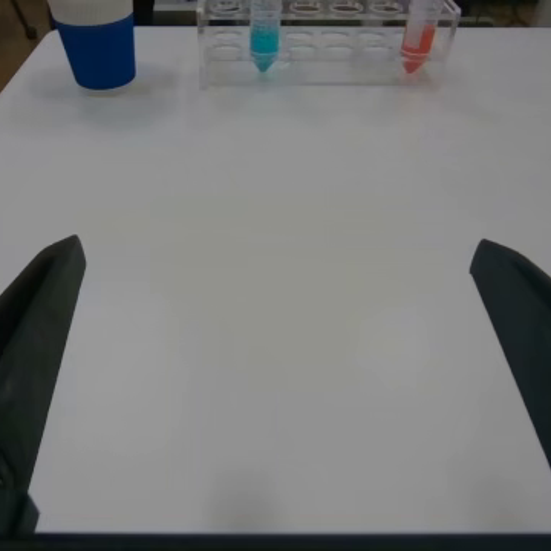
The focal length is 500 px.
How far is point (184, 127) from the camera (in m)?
0.436
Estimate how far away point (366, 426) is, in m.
0.241
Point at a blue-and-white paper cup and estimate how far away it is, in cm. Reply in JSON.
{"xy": [92, 22], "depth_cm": 42.2}
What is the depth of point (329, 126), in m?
0.439
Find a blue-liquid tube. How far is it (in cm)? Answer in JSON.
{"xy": [264, 35], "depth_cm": 45.5}
